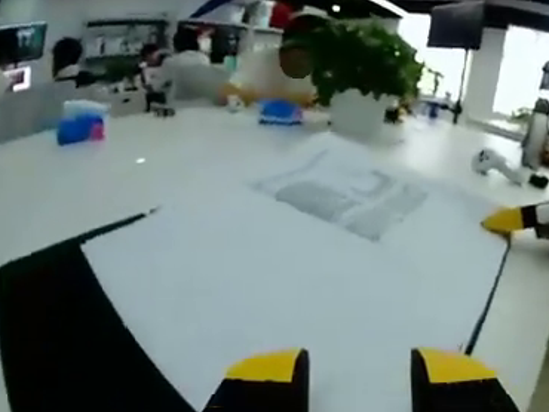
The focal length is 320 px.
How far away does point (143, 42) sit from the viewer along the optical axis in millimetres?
4299

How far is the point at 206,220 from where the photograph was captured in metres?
0.31

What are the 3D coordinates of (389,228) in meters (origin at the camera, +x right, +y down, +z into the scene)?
(0.115, 0.023, 0.301)

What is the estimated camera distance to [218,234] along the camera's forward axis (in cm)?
28.5

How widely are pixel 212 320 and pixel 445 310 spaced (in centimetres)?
15.9

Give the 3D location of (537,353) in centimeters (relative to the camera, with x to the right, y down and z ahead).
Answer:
(17.3, 10.3, 14.0)

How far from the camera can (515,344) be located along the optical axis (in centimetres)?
15.3

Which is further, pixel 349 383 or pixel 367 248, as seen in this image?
pixel 367 248

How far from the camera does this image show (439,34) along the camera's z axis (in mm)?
1780

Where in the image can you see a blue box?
(80, 128)

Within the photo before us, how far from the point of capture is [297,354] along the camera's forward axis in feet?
0.33

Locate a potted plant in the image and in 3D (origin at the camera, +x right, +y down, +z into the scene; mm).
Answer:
[362, 73], at (191, -313, 667)

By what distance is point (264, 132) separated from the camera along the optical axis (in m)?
0.75

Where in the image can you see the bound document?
[310,273]

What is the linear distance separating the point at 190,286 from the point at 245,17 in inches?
221.55

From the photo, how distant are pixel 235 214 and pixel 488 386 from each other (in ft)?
0.94

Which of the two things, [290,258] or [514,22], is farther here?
[514,22]

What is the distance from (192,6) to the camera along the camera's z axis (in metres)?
4.53

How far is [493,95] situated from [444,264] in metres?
5.32

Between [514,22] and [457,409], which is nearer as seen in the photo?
[457,409]
